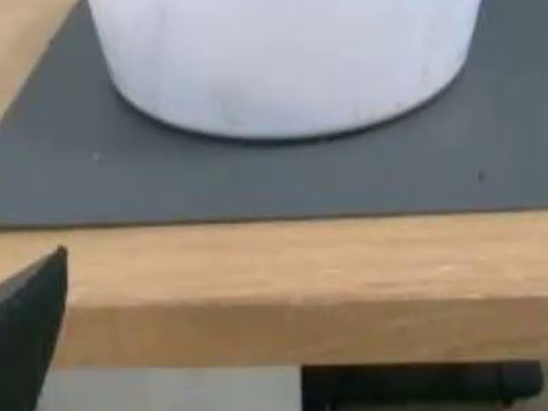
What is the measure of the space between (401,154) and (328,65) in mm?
43

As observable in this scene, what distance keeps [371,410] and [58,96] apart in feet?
3.34

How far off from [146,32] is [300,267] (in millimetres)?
108

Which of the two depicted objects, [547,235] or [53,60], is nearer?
[547,235]

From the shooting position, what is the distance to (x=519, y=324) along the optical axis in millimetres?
234

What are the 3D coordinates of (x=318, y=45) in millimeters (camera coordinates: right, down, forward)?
(18, -48, 282)

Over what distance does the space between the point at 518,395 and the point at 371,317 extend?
3.738 feet

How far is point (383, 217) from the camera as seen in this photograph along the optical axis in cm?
26.7

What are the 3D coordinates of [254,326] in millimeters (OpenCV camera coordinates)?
(-7, 33, 245)

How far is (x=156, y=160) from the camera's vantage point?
304mm

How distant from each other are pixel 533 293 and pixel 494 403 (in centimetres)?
112.0

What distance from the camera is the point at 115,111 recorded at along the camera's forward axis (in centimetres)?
34.0

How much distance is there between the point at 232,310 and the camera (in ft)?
0.80

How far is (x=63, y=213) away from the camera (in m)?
0.28

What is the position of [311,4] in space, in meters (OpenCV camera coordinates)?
(0.015, -0.058, 0.273)

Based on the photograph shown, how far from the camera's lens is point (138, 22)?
296 mm

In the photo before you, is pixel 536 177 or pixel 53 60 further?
pixel 53 60

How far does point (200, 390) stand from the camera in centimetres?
116.5

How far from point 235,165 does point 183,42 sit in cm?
4.4

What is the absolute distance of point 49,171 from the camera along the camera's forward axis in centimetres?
30.2
